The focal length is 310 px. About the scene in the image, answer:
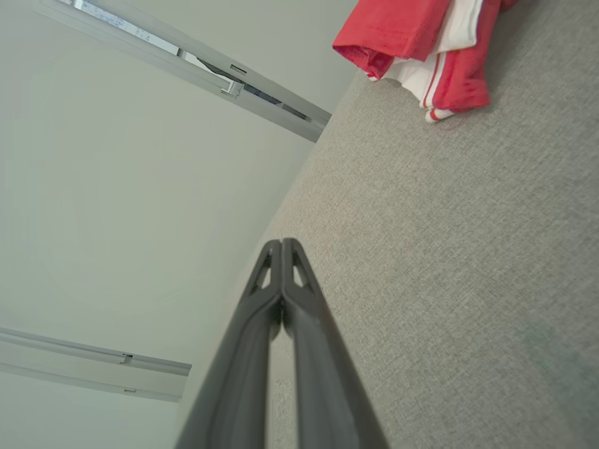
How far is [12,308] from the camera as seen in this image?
0.80m

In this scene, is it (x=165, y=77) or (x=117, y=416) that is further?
(x=117, y=416)

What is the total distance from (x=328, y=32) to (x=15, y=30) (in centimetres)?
60.7

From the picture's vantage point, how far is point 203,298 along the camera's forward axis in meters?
0.98

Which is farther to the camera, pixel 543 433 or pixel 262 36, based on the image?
pixel 262 36

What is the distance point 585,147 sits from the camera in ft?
0.46

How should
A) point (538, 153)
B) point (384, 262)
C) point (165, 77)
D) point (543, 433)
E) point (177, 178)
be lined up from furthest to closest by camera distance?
1. point (177, 178)
2. point (165, 77)
3. point (384, 262)
4. point (538, 153)
5. point (543, 433)

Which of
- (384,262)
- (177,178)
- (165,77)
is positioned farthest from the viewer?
(177,178)

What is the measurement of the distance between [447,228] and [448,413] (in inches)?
3.77

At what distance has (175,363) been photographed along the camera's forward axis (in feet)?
3.69

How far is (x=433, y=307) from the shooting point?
177mm

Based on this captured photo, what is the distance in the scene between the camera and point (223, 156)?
28.88 inches

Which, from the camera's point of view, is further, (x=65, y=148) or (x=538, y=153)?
(x=65, y=148)

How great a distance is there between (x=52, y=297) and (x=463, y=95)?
111.5 centimetres

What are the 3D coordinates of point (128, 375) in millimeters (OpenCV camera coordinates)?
(-609, 540, 1034)

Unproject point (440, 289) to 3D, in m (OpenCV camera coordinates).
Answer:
(0.077, 0.036, 0.177)

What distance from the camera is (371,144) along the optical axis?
28.3 centimetres

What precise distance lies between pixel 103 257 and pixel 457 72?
922 millimetres

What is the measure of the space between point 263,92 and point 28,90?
1.605ft

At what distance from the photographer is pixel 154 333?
3.358ft

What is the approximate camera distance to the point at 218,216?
82.2 cm

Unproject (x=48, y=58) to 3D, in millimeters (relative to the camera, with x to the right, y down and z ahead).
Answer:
(-493, -328, 544)

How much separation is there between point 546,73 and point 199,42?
61.7 cm
